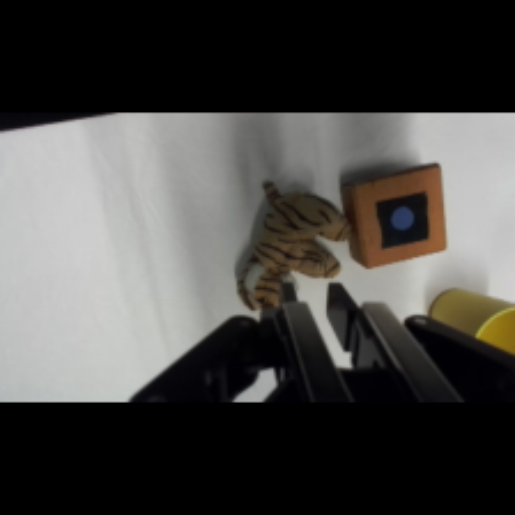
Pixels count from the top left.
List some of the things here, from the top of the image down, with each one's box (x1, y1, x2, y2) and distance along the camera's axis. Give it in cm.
1. orange wooden block: [343, 166, 446, 269]; 28.0 cm
2. striped tiger plush toy: [239, 182, 352, 310]; 26.7 cm
3. yellow cup: [430, 290, 515, 354]; 26.5 cm

